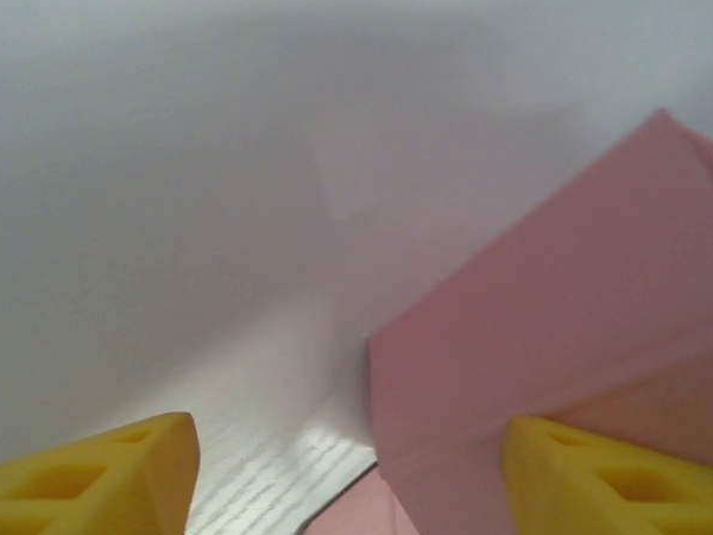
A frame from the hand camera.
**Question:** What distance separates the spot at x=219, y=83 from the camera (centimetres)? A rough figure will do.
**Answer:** 13 centimetres

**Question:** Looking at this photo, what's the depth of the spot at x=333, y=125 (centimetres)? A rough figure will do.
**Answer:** 16 centimetres

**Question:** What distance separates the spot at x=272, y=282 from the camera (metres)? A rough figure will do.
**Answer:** 0.14 metres

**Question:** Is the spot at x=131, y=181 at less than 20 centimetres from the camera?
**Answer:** yes

